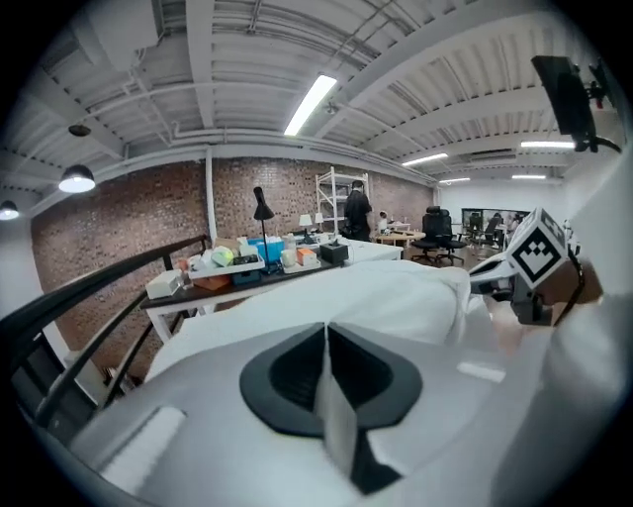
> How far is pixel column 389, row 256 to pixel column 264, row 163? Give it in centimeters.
roughly 280.2 centimeters
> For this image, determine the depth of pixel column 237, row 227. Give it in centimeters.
Estimated at 253.2 centimeters.
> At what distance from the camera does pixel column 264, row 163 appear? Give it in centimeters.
Pixel column 264, row 163 sits about 259.5 centimeters away.
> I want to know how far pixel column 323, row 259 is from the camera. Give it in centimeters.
106.2 centimeters or so.
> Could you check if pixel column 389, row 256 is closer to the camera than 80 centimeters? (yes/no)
No
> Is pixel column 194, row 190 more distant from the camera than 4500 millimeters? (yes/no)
No
